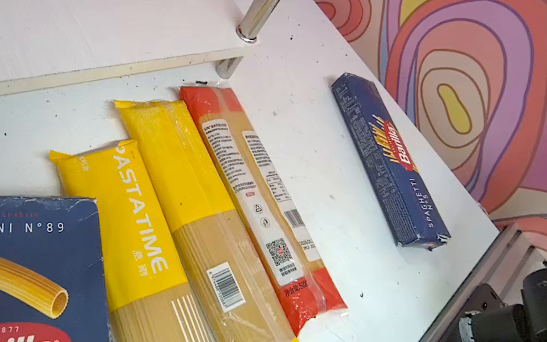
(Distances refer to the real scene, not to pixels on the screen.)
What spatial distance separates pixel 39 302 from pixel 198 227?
6.65 inches

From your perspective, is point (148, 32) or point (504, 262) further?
point (504, 262)

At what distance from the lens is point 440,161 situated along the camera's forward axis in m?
0.762

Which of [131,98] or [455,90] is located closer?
[131,98]

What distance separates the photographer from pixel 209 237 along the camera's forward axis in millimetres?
357

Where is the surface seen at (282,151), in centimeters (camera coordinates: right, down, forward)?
(0.7, -2.5, 52.9)

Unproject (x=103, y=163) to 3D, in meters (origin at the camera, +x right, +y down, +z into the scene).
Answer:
(-0.161, -0.007, 0.325)

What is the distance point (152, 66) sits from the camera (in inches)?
15.06

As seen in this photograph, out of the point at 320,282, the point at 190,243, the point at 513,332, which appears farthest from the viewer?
the point at 513,332

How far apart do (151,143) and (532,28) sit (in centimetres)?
62.9

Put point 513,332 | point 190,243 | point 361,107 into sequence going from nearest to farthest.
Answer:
point 190,243 < point 513,332 < point 361,107

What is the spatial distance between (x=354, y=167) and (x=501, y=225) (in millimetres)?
354

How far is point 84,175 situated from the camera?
0.310 m

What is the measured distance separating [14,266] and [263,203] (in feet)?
0.862

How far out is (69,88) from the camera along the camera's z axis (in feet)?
1.219

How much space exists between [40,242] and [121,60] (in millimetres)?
197

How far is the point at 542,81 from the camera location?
2.331 feet

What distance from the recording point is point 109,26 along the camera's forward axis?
1.188 ft

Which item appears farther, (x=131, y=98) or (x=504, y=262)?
(x=504, y=262)

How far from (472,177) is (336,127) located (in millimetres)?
319

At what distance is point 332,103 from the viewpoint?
661mm

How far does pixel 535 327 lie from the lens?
1.473ft

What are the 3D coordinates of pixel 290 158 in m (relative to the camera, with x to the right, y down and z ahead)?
(0.018, -0.015, 0.532)
